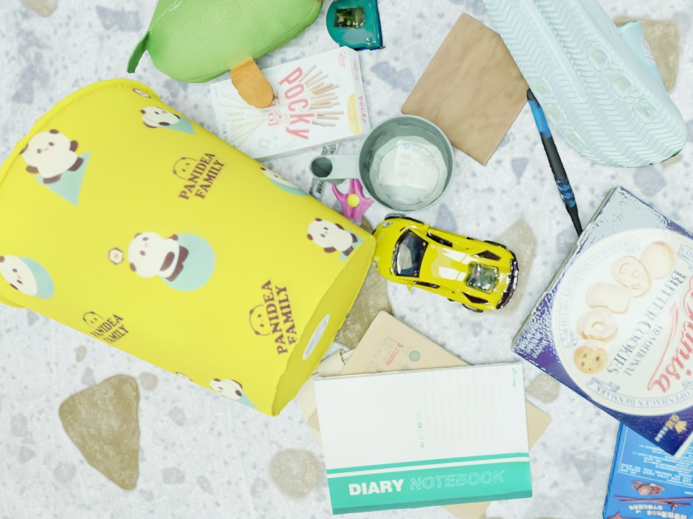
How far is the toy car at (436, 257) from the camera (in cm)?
65.5
